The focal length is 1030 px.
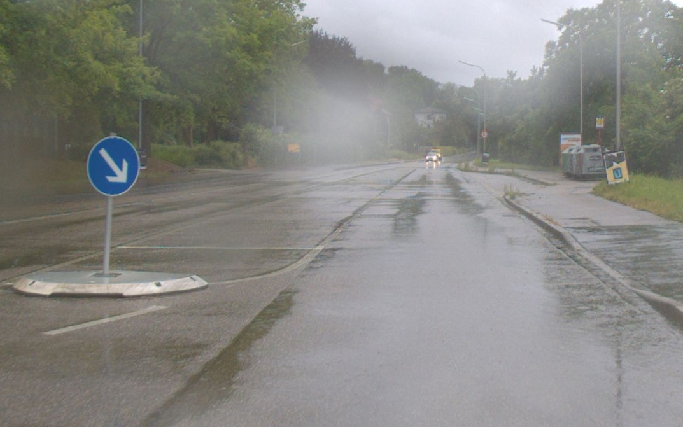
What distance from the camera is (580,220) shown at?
18.6 metres

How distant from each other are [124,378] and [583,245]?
9571 mm

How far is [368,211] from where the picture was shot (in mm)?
23456

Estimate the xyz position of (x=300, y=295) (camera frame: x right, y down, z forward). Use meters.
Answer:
(-0.41, 0.81, 10.88)

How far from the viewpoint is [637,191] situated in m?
24.7

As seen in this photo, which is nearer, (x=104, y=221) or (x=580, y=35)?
(x=104, y=221)

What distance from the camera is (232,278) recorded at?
1151 cm

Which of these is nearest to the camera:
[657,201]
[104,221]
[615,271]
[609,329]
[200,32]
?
[609,329]

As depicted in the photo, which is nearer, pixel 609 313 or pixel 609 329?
pixel 609 329

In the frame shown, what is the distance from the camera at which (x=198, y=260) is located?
13674mm

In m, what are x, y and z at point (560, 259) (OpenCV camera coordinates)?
(2.95, 0.60, 13.69)

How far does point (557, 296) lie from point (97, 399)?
201 inches

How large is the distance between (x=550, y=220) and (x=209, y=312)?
998 centimetres

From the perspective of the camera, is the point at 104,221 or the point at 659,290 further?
the point at 104,221

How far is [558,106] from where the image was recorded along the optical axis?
70.8 m

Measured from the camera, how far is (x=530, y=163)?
248ft

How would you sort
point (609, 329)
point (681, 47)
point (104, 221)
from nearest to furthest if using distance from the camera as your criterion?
point (609, 329) → point (104, 221) → point (681, 47)

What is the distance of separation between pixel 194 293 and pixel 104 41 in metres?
29.0

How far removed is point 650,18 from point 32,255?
64209mm

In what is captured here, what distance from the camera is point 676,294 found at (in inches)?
389

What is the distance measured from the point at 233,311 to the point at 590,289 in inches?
148

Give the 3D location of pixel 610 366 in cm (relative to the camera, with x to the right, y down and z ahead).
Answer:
(188, 103, 711)

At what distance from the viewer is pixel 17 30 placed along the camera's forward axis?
98.9ft
